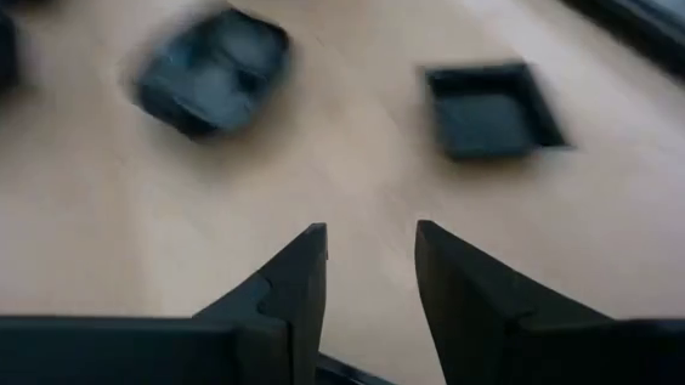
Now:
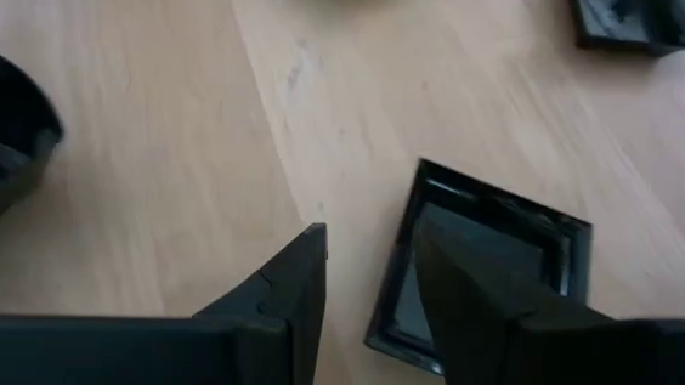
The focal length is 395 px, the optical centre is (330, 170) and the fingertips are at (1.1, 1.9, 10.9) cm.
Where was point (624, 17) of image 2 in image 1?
[496, 123]
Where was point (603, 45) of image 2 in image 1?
[475, 156]
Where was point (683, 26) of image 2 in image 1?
[547, 126]
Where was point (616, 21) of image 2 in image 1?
[487, 129]
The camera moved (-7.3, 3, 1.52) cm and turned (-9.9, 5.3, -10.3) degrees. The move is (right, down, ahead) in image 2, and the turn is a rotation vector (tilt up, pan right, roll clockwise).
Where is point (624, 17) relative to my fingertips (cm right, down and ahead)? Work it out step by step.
Same point in image 1: (496, 123)
Lens distortion: small
Corrected for the turn = (496, 123) rotated by (9.9, -5.3, 10.3) degrees = (470, 82)
Shift in x = 470 - 624 = -154 px
Pixels from centre = 470 - 330 = 140 px
Depth = (focal length × move right - pixels from centre × move ahead) / shift = (395 × (-7.3) - 140 × 1.52) / (-154) = (-2883.5 - 212.8) / (-154) = -3096.3 / (-154) = 20.1 cm
Right of the camera ≈ 15.2 cm
Down from the camera ≈ -7.9 cm
From the fingertips = (right, down, depth) - fingertips = (15.2, -7.9, 20.1) - (1.1, 1.9, 10.9) = (14.1, -9.8, 9.2) cm
Would the fingertips close on that exact spot? no
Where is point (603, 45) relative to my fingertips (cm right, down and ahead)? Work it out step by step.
Same point in image 1: (475, 156)
Lens distortion: small
Corrected for the turn = (475, 156) rotated by (9.9, -5.3, 10.3) degrees = (443, 111)
Shift in x = 443 - 603 = -160 px
Pixels from centre = 443 - 330 = 113 px
Depth = (focal length × move right - pixels from centre × move ahead) / shift = (395 × (-7.3) - 113 × 1.52) / (-160) = (-2883.5 - 171.76) / (-160) = -3055.26 / (-160) = 19.1 cm
Right of the camera ≈ 13.4 cm
Down from the camera ≈ -6.1 cm
From the fingertips = (right, down, depth) - fingertips = (13.4, -6.1, 19.1) - (1.1, 1.9, 10.9) = (12.3, -8.0, 8.2) cm
Would the fingertips close on that exact spot? no
